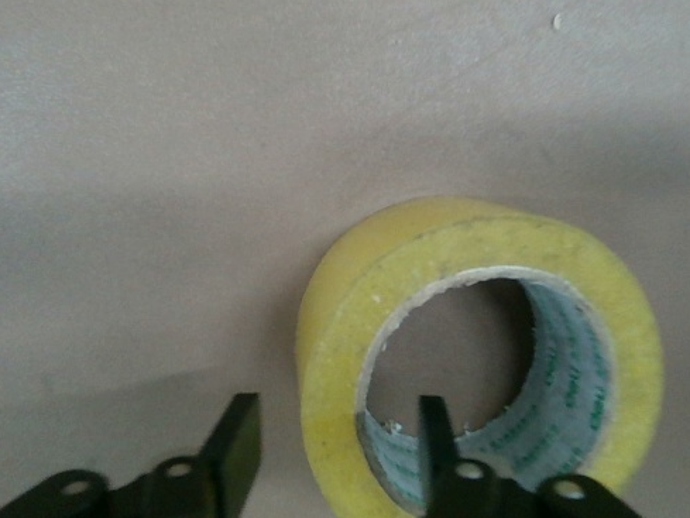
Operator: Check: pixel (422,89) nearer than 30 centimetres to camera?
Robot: Yes
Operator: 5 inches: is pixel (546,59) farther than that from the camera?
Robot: Yes
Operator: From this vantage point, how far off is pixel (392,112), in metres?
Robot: 0.180 metres
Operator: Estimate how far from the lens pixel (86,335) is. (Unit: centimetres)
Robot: 18.3 centimetres
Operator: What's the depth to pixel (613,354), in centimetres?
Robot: 14.9 centimetres
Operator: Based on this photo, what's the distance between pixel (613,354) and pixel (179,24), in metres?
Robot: 0.160 metres
